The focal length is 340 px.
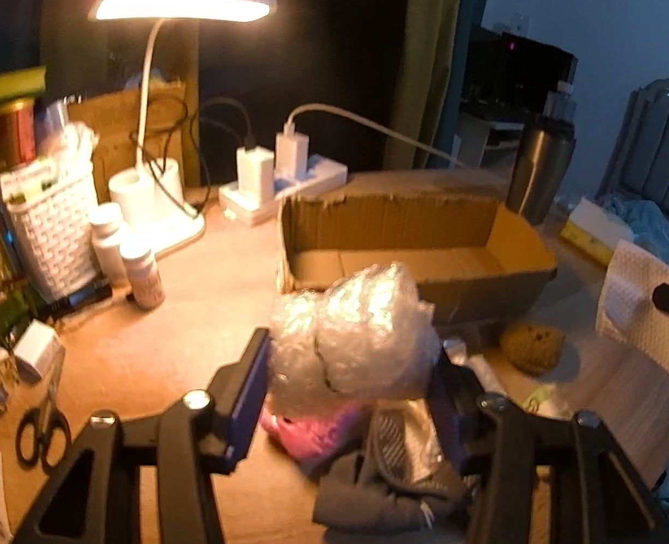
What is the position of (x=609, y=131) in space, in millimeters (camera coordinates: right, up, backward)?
(1684, 833, -1371)

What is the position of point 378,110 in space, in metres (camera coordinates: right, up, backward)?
(0.148, 0.542, -1.019)

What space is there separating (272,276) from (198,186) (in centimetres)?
29.3

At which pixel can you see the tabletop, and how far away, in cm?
(171, 349), 25.1 cm

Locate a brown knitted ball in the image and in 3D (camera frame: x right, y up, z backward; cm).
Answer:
(533, 346), at (17.2, -6.7, -24.8)

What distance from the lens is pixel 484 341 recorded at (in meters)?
0.289

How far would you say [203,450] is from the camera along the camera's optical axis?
6.4 centimetres

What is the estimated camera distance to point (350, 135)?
1.038 m

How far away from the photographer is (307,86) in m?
0.860

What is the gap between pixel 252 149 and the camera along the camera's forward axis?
371 mm

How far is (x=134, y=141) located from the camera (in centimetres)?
32.0

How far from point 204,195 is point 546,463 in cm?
48.2

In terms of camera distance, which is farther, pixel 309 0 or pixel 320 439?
pixel 309 0

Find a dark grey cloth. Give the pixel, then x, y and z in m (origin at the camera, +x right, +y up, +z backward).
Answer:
(378, 496), at (0.025, -0.133, -0.163)

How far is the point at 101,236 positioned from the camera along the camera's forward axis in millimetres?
256

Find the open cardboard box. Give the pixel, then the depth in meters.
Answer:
[400,224], 0.360 meters

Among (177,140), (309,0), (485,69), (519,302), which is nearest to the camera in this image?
(519,302)

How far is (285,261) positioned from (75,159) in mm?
233

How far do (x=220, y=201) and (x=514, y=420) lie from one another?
0.441 metres

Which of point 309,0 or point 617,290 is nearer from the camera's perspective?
point 617,290

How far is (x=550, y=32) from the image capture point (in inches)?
50.50
